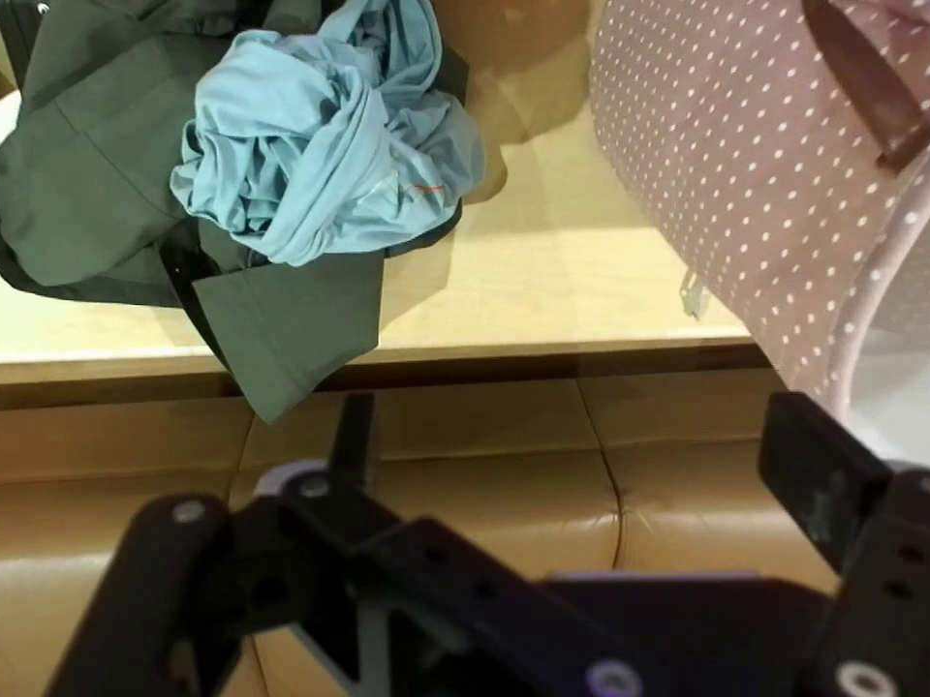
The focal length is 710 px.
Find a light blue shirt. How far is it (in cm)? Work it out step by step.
Position in the image: (332, 166)
Edges: (287, 37), (353, 252)
Span in pixels = sqrt((353 - 287)^2 + (252 - 37)^2) = 225 px
Real span ≈ 15.2 cm
Depth = focal length * real span / span in pixels = 710 * 15.2 / 225 = 48.0 cm
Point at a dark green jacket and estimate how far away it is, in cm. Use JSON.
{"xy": [91, 238], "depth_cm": 65.4}
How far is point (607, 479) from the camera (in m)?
1.11
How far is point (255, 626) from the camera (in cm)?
11.5
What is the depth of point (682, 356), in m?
1.38
